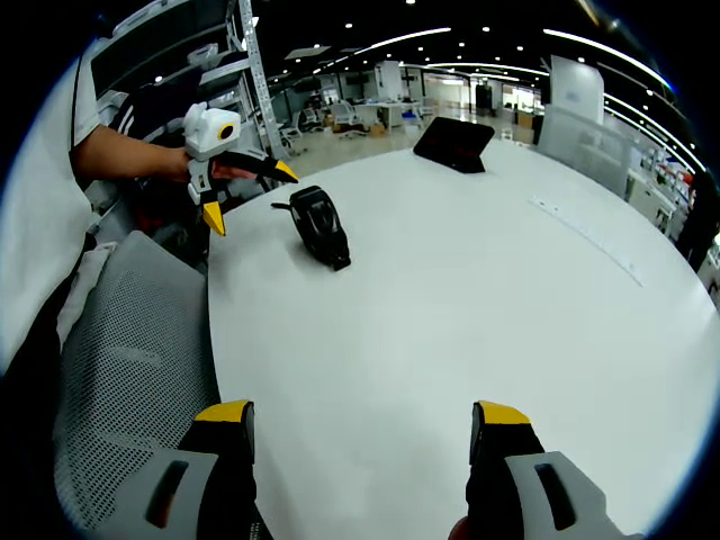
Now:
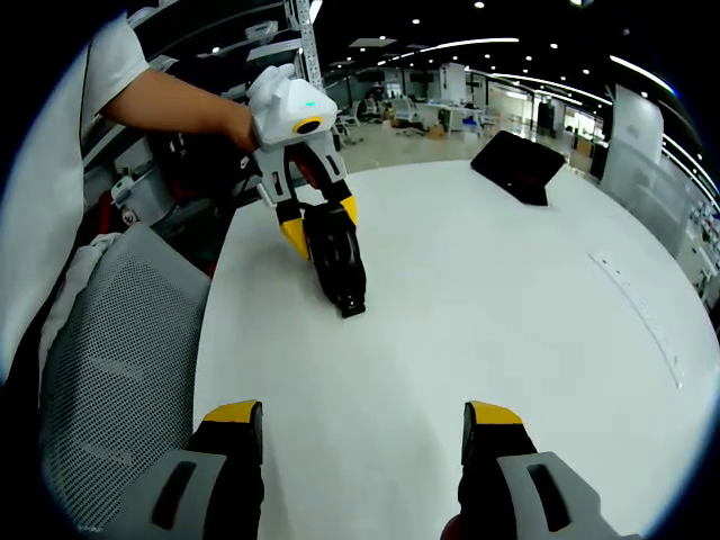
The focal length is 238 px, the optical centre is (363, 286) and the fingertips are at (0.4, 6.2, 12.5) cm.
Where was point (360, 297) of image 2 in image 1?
[346, 253]
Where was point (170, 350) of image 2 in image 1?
[183, 335]
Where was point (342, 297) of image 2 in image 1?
[332, 257]
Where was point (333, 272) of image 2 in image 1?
[321, 238]
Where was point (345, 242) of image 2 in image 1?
[329, 211]
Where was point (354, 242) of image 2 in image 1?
[335, 213]
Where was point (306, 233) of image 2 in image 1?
[294, 212]
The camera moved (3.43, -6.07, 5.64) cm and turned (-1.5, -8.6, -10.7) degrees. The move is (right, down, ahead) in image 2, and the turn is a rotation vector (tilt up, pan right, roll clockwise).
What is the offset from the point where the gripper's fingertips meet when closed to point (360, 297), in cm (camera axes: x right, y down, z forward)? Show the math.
Same point in image 1: (346, 253)
Lens distortion: small
Without the rotation = (346, 253) rotated by (1.5, 8.6, 10.7) degrees = (389, 247)
Shift in y = 247 - 297 = -50 px
Pixels from centre = 247 - 286 = -39 px
Depth = (focal length · move down - pixels from centre · move ahead) / shift = (238 · (-6.07) - (-39) · 5.64) / (-50) = (-1444.66 - (-219.96)) / (-50) = -1224.7 / (-50) = 24.5 cm
Right of the camera = (x - centre x) · depth / focal length = (360 - 363) · 24.5 / 238 = -0.3 cm
Down from the camera = (y - centre y) · depth / focal length = (297 - 286) · 24.5 / 238 = 1.1 cm
Offset = (right, down, depth) - fingertips = (-0.3, 1.1, 24.5) - (0.4, 6.2, 12.5) = (-0.7, -5.1, 12.0) cm
Would closing now pinch that exact spot? no
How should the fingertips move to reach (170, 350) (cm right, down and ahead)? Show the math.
Same point in image 1: (183, 335)
Lens distortion: too large to triangulate
Depth by eye ≈ 20.5 cm
Right of the camera ≈ -22.7 cm
Down from the camera ≈ 7.5 cm
Offset = (right, down, depth) - fingertips = (-22.7, 7.5, 20.5) - (0.4, 6.2, 12.5) = (-23.1, 1.3, 8.0) cm
Would closing now pinch that exact spot? no
